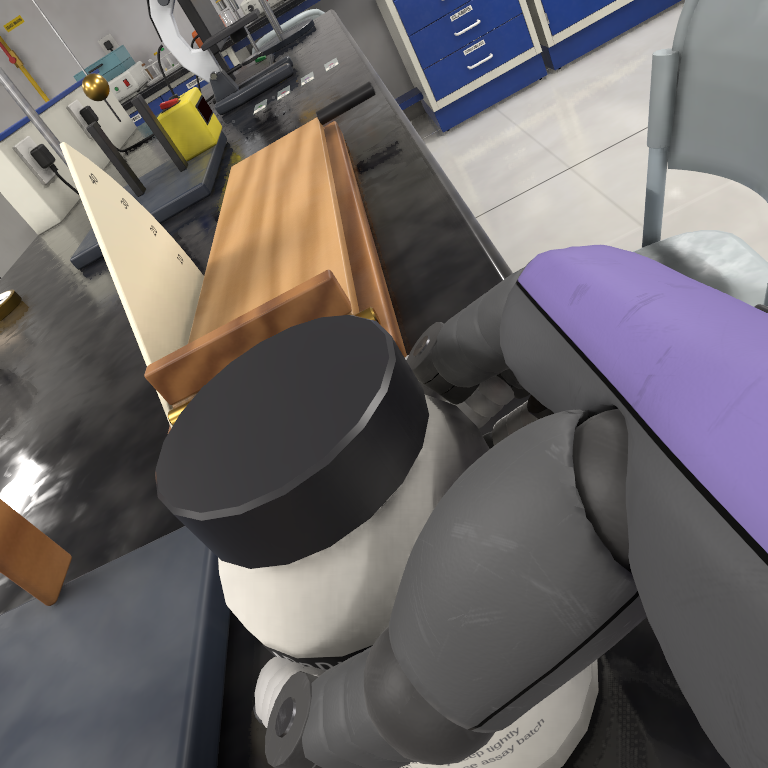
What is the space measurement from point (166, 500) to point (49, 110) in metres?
1.65

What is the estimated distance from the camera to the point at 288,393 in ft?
0.46

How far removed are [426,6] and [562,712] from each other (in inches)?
136.74

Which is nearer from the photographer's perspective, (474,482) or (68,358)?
(474,482)

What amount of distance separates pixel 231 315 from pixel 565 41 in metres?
3.45

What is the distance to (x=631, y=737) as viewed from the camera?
178 millimetres

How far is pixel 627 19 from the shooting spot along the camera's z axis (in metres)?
3.27

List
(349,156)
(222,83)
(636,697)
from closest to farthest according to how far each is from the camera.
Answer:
(636,697) → (349,156) → (222,83)

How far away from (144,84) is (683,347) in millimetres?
3747

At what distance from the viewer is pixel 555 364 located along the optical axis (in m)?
0.10

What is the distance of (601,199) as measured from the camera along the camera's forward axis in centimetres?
222.1

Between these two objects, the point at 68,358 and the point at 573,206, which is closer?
the point at 68,358

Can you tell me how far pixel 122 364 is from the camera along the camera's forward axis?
56.7 centimetres

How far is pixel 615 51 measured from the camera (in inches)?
125.62

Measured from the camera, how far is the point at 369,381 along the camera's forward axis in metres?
0.13

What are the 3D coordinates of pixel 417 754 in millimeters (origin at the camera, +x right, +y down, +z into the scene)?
(5, 54, 97)

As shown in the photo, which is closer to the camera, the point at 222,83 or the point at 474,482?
the point at 474,482

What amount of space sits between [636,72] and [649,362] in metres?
3.29

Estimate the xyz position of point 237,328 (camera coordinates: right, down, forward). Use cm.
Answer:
(-7.9, -3.0, 35.6)

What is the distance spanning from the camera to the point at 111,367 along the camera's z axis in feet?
1.88

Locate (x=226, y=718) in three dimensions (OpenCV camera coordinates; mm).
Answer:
(-59, 124, 245)

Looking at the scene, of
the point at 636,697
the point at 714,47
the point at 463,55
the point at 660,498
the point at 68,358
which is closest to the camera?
the point at 660,498

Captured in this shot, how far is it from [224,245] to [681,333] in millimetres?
522
